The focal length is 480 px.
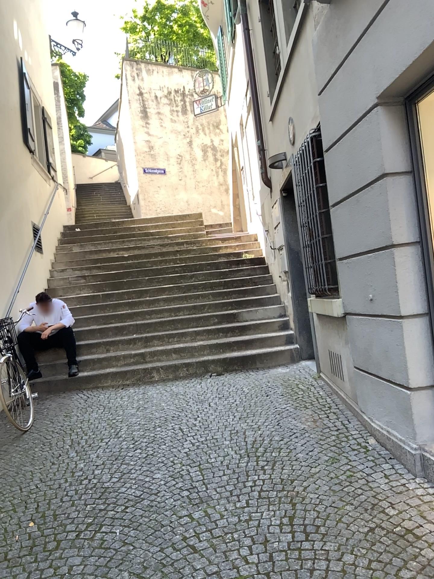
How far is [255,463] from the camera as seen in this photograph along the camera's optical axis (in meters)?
3.10

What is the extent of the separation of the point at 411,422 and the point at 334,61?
235 cm

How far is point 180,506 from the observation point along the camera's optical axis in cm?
266

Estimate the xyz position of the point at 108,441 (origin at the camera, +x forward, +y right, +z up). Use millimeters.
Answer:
(3805, -861, -1206)

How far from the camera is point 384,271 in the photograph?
9.44 feet

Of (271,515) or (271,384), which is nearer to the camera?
(271,515)

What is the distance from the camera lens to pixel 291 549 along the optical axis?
216cm

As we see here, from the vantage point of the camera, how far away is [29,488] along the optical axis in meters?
3.09

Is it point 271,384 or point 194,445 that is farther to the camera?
point 271,384

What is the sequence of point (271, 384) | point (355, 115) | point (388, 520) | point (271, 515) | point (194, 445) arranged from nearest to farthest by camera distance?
1. point (388, 520)
2. point (271, 515)
3. point (355, 115)
4. point (194, 445)
5. point (271, 384)

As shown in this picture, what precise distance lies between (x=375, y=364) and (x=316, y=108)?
2.00 metres

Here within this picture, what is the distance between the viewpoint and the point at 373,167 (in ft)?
9.36

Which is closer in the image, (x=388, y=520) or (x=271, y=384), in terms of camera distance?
(x=388, y=520)

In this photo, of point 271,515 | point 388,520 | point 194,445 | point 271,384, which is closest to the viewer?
point 388,520

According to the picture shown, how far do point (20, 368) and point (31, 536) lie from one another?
7.55ft

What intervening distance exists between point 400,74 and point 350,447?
2.22 metres

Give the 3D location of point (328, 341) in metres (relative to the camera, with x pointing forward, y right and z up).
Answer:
(4.30, 0.98, -0.48)

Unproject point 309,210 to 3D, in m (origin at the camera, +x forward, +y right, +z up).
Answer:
(4.18, 0.79, 0.67)

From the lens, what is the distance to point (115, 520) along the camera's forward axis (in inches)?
103

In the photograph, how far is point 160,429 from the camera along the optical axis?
12.9 feet

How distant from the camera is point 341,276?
139 inches

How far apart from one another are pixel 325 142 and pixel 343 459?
7.19 feet

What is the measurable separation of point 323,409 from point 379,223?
1.74 m
